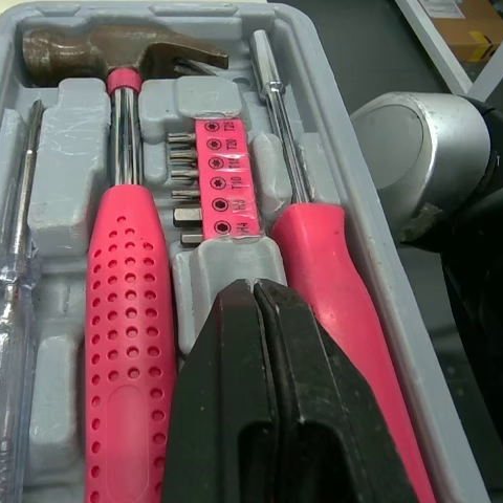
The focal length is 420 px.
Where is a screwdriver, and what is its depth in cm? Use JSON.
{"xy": [307, 233], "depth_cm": 11.1}
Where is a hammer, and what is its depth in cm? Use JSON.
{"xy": [130, 362], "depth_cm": 9.2}
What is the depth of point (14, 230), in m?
0.11
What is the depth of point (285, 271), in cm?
11.3
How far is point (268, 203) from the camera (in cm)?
12.2
